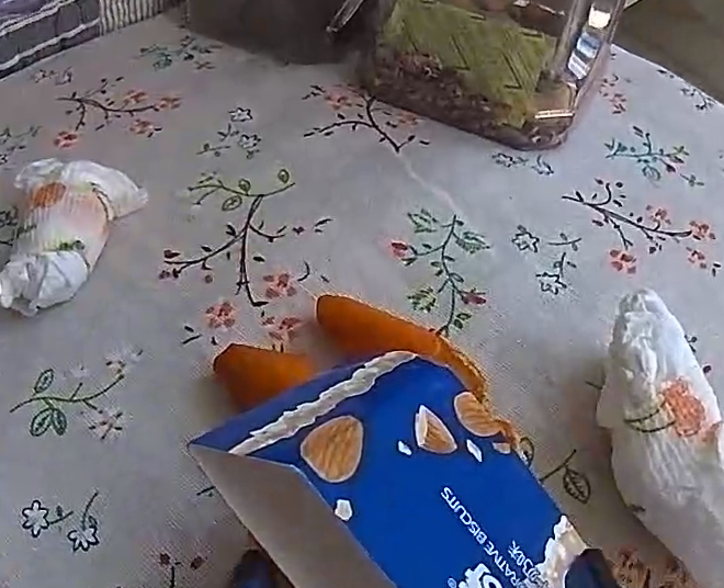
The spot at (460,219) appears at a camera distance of 23 cm.
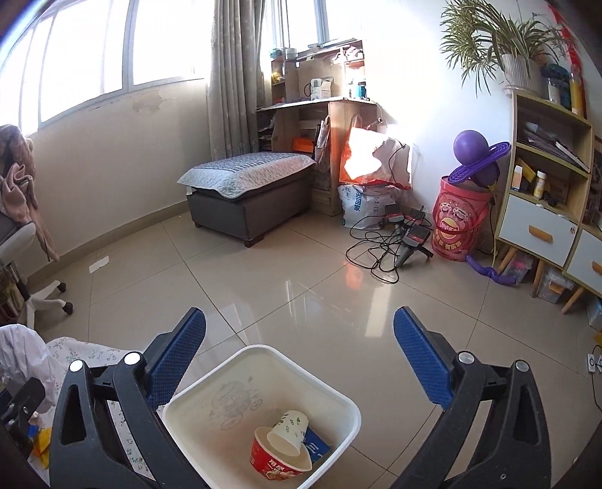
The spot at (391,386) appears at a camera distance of 49 cm.
